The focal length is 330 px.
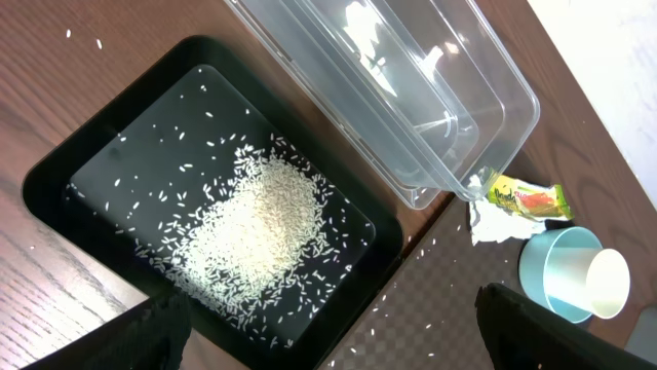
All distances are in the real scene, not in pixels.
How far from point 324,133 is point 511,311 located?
0.29m

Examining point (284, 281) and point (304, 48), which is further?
point (284, 281)

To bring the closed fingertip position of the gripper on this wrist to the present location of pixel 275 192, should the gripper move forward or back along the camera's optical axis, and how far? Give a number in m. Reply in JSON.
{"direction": "forward", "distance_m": 0.229}

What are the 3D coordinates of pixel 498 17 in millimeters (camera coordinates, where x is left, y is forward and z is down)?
(-226, 444, -225)

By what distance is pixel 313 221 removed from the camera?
1.111 ft

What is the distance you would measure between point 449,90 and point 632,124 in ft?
1.08

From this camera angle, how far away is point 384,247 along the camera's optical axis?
1.168 feet

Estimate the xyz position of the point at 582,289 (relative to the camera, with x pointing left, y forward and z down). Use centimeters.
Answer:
(-28.0, 36.7, 11.6)

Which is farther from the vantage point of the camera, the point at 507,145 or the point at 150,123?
the point at 507,145

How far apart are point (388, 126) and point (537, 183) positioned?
303 mm

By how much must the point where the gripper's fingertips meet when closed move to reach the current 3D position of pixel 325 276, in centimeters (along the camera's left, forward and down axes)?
(0.4, 24.8, 6.1)

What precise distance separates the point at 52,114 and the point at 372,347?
1.209 feet

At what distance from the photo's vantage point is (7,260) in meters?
0.25

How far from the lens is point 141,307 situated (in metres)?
0.08

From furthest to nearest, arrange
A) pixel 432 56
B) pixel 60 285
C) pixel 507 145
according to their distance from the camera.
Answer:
pixel 432 56, pixel 507 145, pixel 60 285

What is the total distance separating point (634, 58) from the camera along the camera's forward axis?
0.43m

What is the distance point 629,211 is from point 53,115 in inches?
30.37

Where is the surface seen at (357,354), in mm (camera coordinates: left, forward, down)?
(-29, 355, 180)

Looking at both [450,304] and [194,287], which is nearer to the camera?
[194,287]

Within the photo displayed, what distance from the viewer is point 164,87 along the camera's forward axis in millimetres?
288

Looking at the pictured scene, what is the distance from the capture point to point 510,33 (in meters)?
0.45

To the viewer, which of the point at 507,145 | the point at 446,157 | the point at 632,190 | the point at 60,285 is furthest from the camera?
the point at 632,190

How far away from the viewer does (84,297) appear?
0.886 feet

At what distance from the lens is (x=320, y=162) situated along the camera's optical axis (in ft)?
1.12

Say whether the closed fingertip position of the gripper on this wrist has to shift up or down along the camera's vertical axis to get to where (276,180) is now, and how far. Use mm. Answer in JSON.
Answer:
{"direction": "up", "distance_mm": 39}

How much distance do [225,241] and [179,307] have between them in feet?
0.73

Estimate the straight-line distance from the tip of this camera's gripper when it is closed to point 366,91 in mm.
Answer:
202
